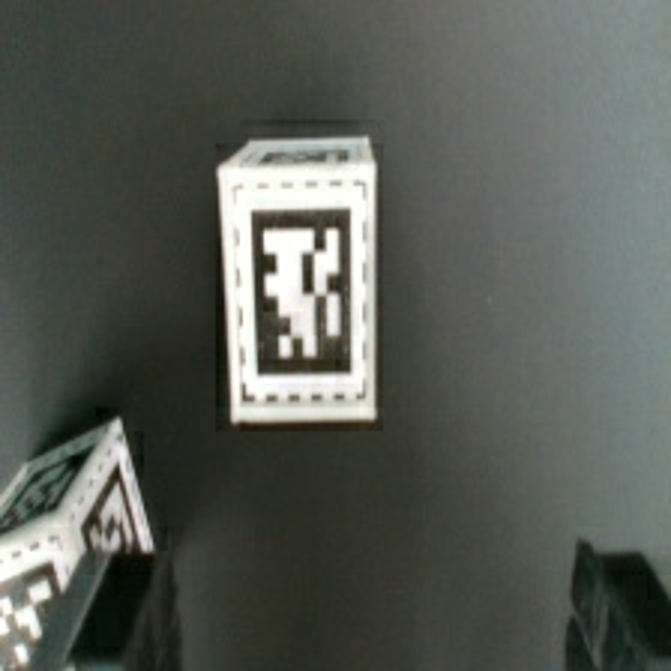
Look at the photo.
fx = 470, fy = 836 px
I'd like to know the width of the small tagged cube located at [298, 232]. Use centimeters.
3.0 centimeters
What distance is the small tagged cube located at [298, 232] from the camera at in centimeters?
9.4 centimeters
